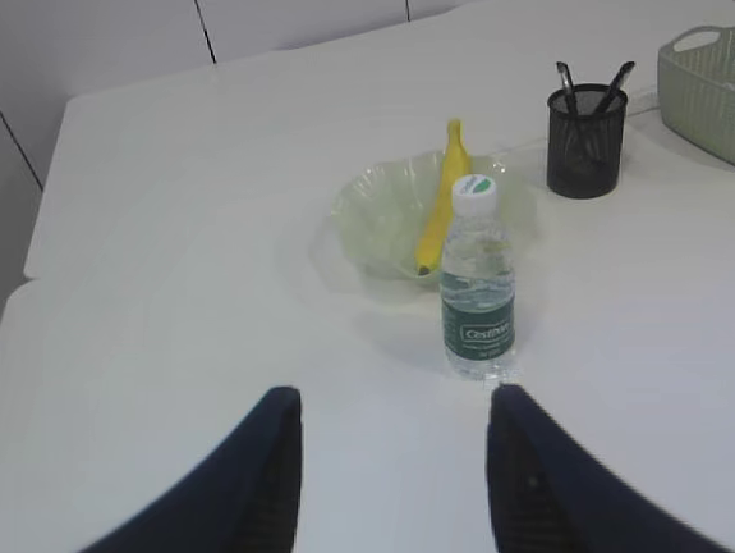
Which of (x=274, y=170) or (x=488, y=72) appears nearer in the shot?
(x=274, y=170)

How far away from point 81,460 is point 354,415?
23.0 centimetres

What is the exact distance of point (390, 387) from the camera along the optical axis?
0.539m

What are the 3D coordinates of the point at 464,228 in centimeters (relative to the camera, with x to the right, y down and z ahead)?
(6.9, -3.4, 44.4)

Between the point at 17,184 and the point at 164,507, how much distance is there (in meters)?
1.388

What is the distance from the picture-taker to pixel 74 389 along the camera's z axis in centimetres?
59.9

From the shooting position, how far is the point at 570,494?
8.1 centimetres

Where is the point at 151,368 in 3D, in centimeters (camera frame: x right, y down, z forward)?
(-20.4, 8.6, 60.4)

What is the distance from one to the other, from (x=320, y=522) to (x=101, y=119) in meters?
0.890

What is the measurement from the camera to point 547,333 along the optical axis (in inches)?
21.98

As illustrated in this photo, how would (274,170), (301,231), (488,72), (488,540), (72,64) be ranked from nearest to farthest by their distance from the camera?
1. (488,540)
2. (301,231)
3. (274,170)
4. (488,72)
5. (72,64)

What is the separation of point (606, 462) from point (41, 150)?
1198 millimetres

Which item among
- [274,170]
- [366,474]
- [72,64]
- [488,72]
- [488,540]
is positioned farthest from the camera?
[72,64]

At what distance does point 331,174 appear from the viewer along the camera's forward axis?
33.02 inches

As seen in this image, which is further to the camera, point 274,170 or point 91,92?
point 91,92

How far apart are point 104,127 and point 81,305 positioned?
0.486 m

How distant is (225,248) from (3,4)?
2.347 feet

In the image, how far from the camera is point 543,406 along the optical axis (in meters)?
0.500

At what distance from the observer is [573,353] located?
535mm

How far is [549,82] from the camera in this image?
0.960m

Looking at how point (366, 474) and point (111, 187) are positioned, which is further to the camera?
point (111, 187)

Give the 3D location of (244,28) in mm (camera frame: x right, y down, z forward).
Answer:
(-236, -476, 1214)

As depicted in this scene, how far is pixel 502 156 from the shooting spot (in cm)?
81.1
